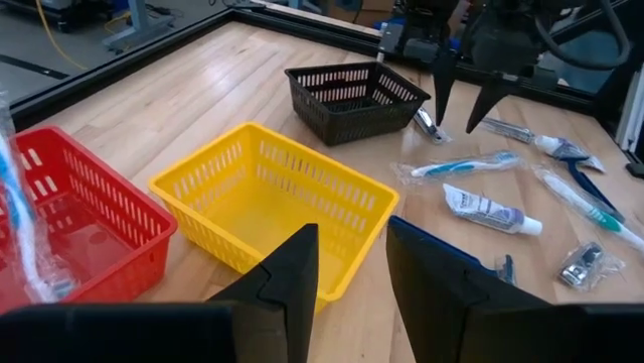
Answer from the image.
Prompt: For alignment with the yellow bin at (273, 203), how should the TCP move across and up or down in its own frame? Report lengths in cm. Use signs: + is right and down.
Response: -5.8, 6.4

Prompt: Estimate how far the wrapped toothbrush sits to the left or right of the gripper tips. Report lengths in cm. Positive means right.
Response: -19.4

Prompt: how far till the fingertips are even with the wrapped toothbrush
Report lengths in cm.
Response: 7.8

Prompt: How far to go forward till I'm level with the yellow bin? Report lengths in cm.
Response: 18.1

